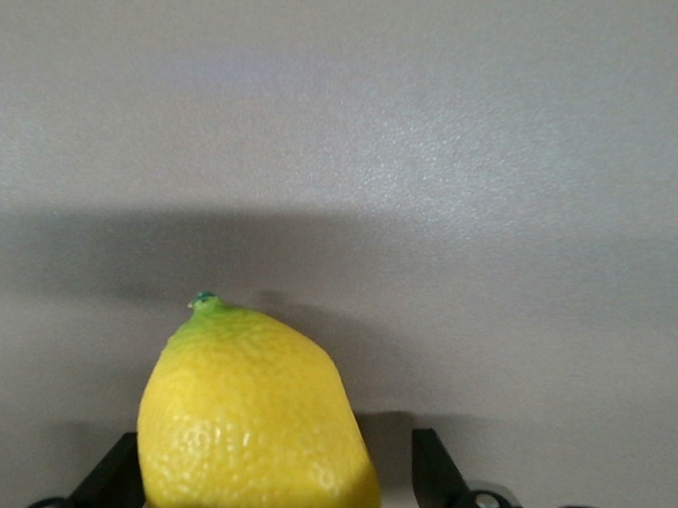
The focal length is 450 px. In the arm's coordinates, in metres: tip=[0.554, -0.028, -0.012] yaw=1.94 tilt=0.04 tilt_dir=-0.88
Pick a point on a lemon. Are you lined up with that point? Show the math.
Lemon: pixel (255, 462)
Going straight down, the gripper lands at: (281, 436)
Error right in the image ≈ -0.001 m
Error up in the image ≈ 0.022 m, ignoring height (the point only appears below the landing spot because of the viewpoint)
Image right, in the arm's axes = (cos(yaw), sin(yaw)) = (cos(1.94), sin(1.94)) = (-0.361, 0.933)
Image up, in the arm's axes = (-sin(yaw), cos(yaw)) = (-0.933, -0.361)
Move = error right × image right + error up × image up = -0.001 × (-0.361, 0.933) + 0.022 × (-0.933, -0.361) = (-0.020, -0.009) m
New position = tip + move = (0.554, -0.028) + (-0.020, -0.009) = (0.534, -0.037) m
Length of the move = √((-0.020)² + (-0.009)²) = 0.022 m
Lined up (within 0.02 m)? 0.022 ≥ 0.02, so no
